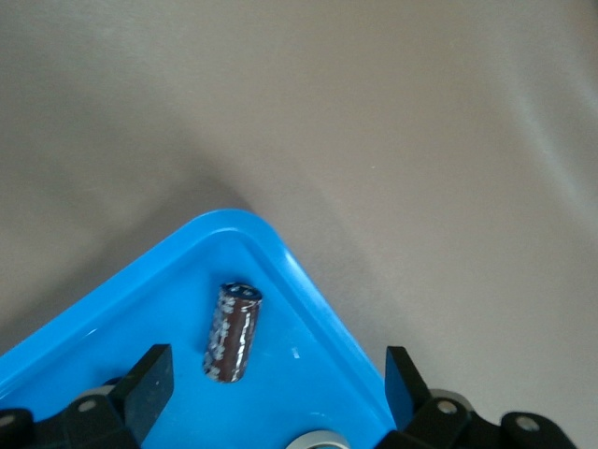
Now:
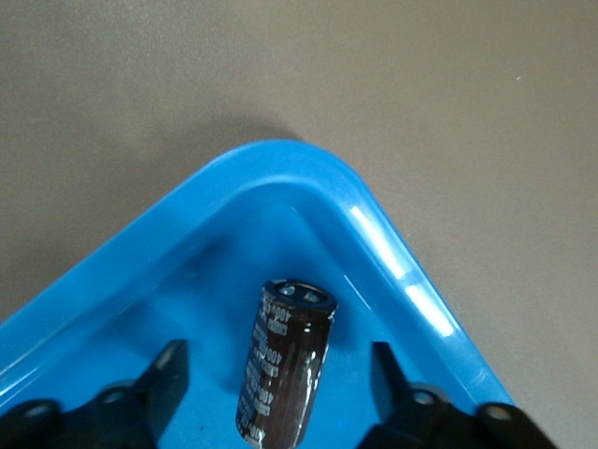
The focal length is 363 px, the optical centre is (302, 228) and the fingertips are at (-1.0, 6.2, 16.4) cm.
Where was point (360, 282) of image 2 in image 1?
[279, 286]
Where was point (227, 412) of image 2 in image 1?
[196, 362]
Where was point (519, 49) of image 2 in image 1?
[371, 150]
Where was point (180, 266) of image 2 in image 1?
[166, 278]
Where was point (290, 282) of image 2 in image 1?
[236, 284]
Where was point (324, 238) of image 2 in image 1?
[258, 261]
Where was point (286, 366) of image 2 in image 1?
[232, 330]
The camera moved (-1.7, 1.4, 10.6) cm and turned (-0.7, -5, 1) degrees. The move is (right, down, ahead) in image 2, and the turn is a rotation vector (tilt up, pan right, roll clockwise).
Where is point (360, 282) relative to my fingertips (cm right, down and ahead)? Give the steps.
Same point in image 1: (279, 286)
Lens distortion: small
Without the rotation = (279, 286) rotated by (0.7, 5, -1) degrees = (312, 281)
Parallax in x = 312 - 360 = -48 px
Pixels from centre = 312 - 302 = 10 px
Depth = (focal length × move right - pixels from centre × move ahead) / parallax = (363 × (-1.7) - 10 × 10.6) / (-48) = (-617.1 - 106) / (-48) = -723.1 / (-48) = 15.1 cm
Right of the camera = (x - centre x) × depth / focal length = (360 - 302) × 15.1 / 363 = 2.4 cm
Down from the camera = (y - centre y) × depth / focal length = (282 - 228) × 15.1 / 363 = 2.2 cm
Offset = (right, down, depth) - fingertips = (2.4, 2.2, 15.1) - (-1.0, 6.2, 16.4) = (3.4, -4.0, -1.3) cm
Between the fingers? no
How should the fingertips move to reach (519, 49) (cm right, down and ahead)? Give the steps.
Same point in image 1: (371, 150)
Lens distortion: small
Without the rotation = (371, 150) rotated by (0.7, 5, -1) degrees = (403, 142)
Parallax in x = 403 - 519 = -116 px
Pixels from centre = 403 - 302 = 101 px
Depth = (focal length × move right - pixels from centre × move ahead) / parallax = (363 × (-1.7) - 101 × 10.6) / (-116) = (-617.1 - 1070.6) / (-116) = -1687.7 / (-116) = 14.5 cm
Right of the camera = (x - centre x) × depth / focal length = (519 - 302) × 14.5 / 363 = 8.7 cm
Down from the camera = (y - centre y) × depth / focal length = (49 - 228) × 14.5 / 363 = -7.2 cm
Offset = (right, down, depth) - fingertips = (8.7, -7.2, 14.5) - (-1.0, 6.2, 16.4) = (9.7, -13.4, -1.9) cm
Between the fingers? no
